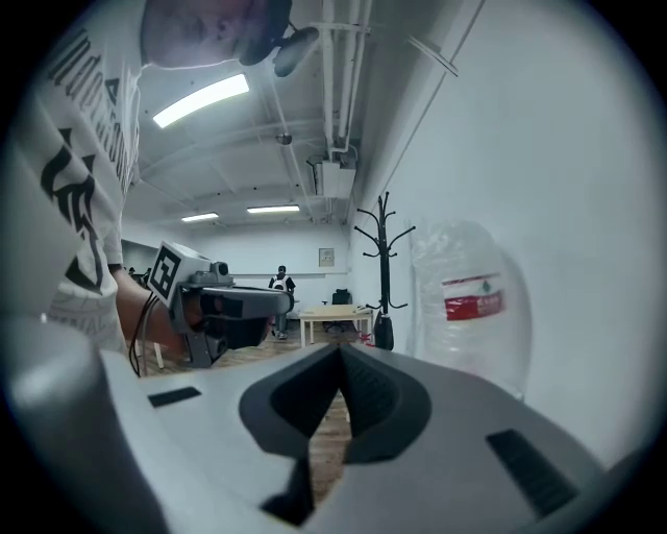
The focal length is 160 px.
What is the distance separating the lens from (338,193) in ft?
9.700

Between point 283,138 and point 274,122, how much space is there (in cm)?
68.2

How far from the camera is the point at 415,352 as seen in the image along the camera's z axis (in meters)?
0.943

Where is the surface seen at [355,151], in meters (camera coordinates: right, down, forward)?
(0.295, -1.732, 2.106)

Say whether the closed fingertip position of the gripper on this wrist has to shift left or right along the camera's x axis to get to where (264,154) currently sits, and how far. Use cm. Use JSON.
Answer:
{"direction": "left", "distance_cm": 132.9}

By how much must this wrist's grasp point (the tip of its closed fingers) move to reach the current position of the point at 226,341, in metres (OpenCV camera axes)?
(-0.133, 0.045, 0.058)

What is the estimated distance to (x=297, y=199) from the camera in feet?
11.890

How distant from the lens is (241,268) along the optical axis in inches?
175.80

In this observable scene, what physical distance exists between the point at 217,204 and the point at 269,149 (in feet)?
7.784

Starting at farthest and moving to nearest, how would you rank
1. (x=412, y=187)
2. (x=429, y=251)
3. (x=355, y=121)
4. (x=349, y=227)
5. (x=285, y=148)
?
1. (x=349, y=227)
2. (x=285, y=148)
3. (x=355, y=121)
4. (x=412, y=187)
5. (x=429, y=251)

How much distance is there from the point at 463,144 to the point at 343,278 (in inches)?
172.13

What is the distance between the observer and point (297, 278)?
461.2cm

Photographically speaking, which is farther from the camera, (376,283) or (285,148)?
(285,148)

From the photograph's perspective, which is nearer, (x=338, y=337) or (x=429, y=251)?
(x=429, y=251)

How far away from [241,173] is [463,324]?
406.0 centimetres

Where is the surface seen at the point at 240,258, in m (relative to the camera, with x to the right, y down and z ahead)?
(-3.024, -0.200, 4.482)

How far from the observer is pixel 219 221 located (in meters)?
4.217

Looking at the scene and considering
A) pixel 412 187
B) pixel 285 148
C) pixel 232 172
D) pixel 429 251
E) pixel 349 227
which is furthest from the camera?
pixel 349 227

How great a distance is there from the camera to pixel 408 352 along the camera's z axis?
41.23 inches

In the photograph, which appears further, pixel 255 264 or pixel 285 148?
pixel 255 264

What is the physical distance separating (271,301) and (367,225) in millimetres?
2448

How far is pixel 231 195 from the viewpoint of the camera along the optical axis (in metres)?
3.499

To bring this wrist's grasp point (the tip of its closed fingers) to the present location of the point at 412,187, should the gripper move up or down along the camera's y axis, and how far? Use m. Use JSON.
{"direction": "up", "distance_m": 0.595}

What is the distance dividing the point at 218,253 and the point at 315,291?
342.9cm

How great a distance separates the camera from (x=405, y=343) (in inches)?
43.13

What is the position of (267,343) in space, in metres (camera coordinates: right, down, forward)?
(-1.400, 1.600, 2.833)

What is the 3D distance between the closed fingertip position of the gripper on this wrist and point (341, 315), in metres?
2.146
